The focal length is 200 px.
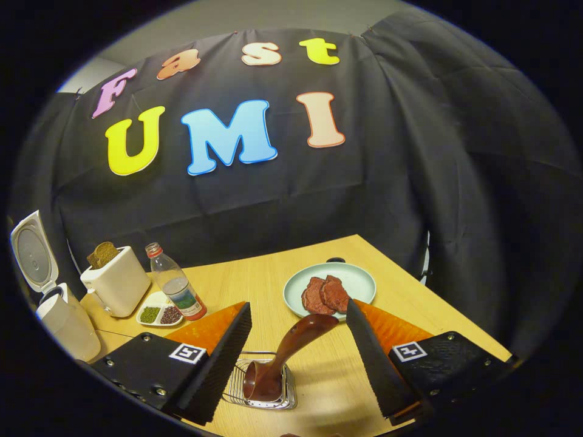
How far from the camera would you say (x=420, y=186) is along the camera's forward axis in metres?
0.628

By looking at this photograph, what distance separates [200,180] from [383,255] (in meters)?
0.693

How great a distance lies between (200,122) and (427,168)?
0.897 m

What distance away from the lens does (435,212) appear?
0.573m

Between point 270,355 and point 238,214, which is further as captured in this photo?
point 238,214

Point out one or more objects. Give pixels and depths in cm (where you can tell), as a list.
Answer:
- wooden table (424, 303): 28.3 cm
- open rice cooker (63, 321)
- wire chopstick holder (284, 397)
- brown wooden spoon (288, 348)
- plate (354, 282): 40.5 cm
- bottle (175, 288): 29.7 cm

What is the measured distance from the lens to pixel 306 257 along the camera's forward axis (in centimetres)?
59.2

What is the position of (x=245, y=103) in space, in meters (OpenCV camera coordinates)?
(-0.188, -0.523, 0.643)

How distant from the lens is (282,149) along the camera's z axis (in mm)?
695

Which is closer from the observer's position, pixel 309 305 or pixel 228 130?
pixel 309 305

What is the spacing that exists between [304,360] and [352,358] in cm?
7.6

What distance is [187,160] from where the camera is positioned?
2.161 ft

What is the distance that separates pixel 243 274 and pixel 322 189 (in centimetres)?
44.8

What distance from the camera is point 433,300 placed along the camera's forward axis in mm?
282

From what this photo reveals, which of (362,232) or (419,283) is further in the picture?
(362,232)

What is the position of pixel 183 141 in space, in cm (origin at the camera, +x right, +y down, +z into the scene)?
(-43.5, -34.8, 63.9)

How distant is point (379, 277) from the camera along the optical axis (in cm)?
41.0

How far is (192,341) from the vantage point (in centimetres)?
7.8
